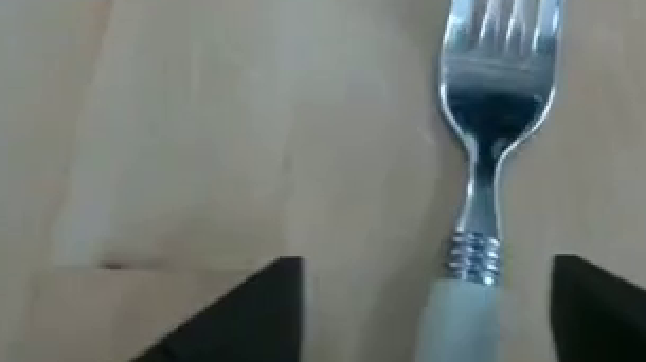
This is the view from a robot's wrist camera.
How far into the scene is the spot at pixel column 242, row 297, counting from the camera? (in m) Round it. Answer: About 0.09 m
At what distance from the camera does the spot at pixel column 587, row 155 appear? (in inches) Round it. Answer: About 5 in
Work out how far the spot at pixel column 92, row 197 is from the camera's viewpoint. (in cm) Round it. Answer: About 14 cm
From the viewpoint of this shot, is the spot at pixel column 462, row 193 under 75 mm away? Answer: No
